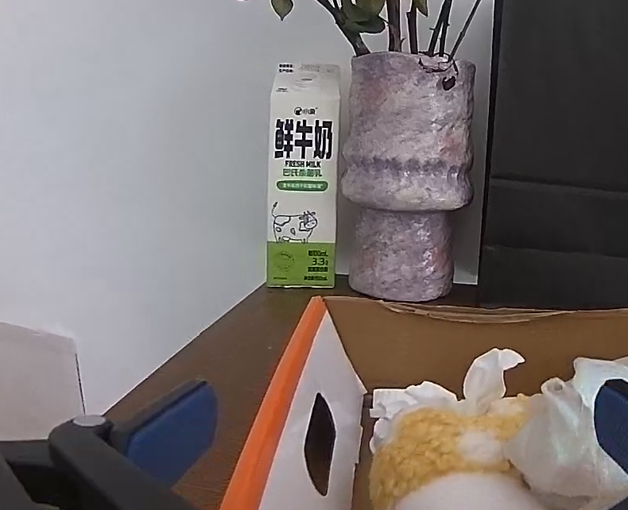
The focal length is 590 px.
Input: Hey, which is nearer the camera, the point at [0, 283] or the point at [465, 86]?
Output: point at [465, 86]
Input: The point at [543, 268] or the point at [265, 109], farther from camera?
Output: point at [265, 109]
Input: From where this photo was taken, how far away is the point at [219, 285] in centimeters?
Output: 76.2
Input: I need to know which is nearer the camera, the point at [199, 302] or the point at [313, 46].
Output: point at [313, 46]
